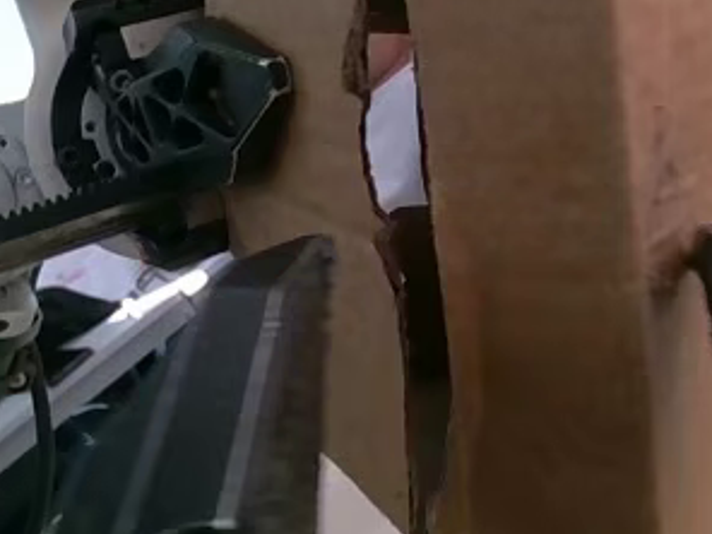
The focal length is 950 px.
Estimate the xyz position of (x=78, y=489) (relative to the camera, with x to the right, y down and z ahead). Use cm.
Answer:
(-1.8, 1.5, 6.6)

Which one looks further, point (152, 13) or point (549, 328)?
point (152, 13)

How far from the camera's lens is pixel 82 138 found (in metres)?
0.21

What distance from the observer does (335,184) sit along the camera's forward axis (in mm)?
128

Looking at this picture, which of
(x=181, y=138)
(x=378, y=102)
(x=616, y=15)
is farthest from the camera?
(x=181, y=138)

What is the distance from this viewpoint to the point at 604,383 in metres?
0.09

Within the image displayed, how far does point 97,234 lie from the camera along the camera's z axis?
0.19 meters

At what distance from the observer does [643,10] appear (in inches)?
3.81

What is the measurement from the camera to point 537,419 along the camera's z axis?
0.323 ft

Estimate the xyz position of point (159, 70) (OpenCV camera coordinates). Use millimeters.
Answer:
(-36, -36, 175)

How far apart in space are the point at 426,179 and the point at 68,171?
126mm

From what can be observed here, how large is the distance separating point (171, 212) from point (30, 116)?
0.06 metres

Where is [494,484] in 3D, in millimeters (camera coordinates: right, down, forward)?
(15, 24, 105)

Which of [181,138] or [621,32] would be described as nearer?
[621,32]

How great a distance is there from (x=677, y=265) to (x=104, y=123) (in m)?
0.14

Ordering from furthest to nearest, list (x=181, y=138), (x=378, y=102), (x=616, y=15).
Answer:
1. (x=181, y=138)
2. (x=378, y=102)
3. (x=616, y=15)

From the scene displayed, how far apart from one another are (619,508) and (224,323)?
0.04m

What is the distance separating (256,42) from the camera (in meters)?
0.15

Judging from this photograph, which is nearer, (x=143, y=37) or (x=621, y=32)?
(x=621, y=32)

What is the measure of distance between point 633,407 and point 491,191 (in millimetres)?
26

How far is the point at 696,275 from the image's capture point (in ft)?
0.32

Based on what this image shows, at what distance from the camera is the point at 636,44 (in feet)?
0.32

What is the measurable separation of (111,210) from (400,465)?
0.277 ft
